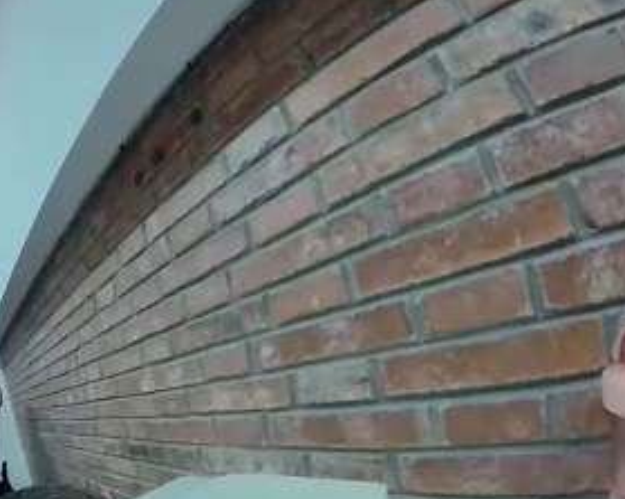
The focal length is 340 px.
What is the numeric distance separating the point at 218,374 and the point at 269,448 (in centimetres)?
15.0

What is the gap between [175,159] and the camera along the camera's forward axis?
1.925 feet

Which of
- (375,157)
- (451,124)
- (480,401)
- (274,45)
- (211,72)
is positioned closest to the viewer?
(480,401)

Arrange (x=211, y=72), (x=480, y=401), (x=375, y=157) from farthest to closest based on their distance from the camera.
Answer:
(x=211, y=72), (x=375, y=157), (x=480, y=401)

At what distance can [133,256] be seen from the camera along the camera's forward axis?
25.75 inches

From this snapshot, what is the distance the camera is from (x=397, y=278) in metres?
0.39

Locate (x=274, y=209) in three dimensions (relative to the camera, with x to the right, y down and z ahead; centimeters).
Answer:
(-5.0, -5.5, 47.8)

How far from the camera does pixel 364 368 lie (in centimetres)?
40.0

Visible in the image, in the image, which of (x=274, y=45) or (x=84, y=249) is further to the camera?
(x=84, y=249)

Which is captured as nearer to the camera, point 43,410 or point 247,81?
point 247,81

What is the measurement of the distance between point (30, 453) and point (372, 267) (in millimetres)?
2269

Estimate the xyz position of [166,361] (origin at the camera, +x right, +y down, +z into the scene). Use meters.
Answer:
(-0.275, 0.212, 0.587)

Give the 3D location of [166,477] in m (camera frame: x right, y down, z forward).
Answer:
(-0.293, 0.499, 0.578)

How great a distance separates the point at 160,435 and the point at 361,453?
1.518ft

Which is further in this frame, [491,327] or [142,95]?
[142,95]

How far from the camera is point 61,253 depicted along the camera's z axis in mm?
875

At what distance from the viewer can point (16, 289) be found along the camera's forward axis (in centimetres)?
93.4

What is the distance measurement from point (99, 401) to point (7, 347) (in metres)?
1.42

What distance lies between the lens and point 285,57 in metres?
0.47

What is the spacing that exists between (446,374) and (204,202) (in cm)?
42.3

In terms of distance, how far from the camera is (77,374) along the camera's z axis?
2.711 ft

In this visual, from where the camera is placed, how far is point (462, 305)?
0.36 metres

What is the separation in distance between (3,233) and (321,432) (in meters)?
1.18
